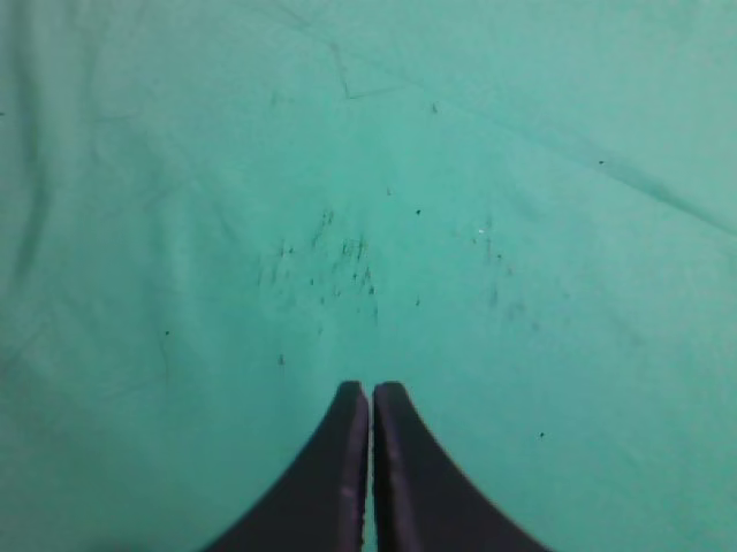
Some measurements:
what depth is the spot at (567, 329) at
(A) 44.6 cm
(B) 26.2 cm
(B)

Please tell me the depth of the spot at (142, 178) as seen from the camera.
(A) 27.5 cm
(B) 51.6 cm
(A)

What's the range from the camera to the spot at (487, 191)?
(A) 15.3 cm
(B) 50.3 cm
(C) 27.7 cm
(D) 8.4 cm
(C)

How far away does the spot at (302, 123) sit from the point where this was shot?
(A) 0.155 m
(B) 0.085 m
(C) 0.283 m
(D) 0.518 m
(C)

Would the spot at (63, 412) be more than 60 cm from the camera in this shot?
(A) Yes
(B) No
(B)

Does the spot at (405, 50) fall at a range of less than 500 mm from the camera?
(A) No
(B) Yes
(B)

